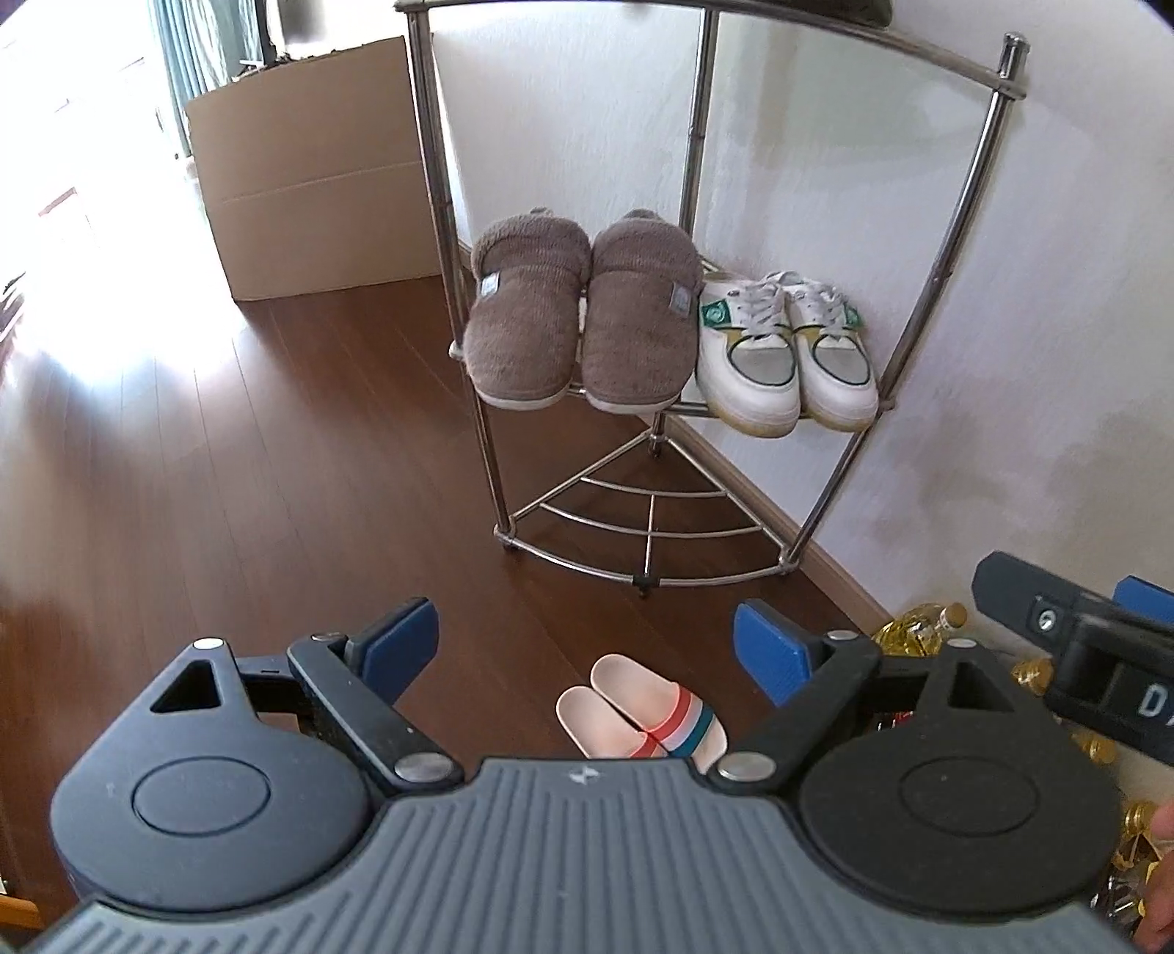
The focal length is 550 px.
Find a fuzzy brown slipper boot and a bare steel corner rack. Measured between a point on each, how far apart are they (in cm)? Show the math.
Fuzzy brown slipper boot: pixel (646, 266), depth ≈ 50.1 cm
Bare steel corner rack: pixel (422, 51), depth ≈ 31.9 cm
Difference in the image plane ≈ 22.7 cm
Depth difference = 50.1 − 31.9 = 18.2 cm
Distance = √(difference in the image plane² + depth difference²) = √(22.7² + 18.2²) = 29.1 cm
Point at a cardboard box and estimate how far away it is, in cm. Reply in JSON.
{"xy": [307, 150], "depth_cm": 111.5}
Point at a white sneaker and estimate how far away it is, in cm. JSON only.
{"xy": [748, 379], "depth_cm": 48.3}
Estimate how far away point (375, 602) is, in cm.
87.8
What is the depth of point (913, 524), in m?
0.64
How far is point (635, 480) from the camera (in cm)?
102.0
